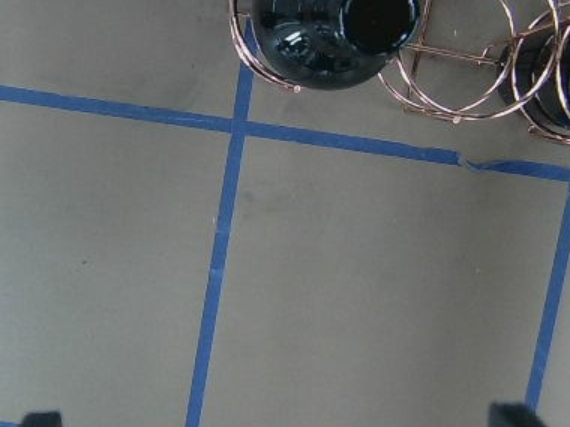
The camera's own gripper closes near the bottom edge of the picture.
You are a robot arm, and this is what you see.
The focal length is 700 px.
Operator: The gripper tips — how far from the bottle at (333, 8)?
Robot: roughly 13.2 cm
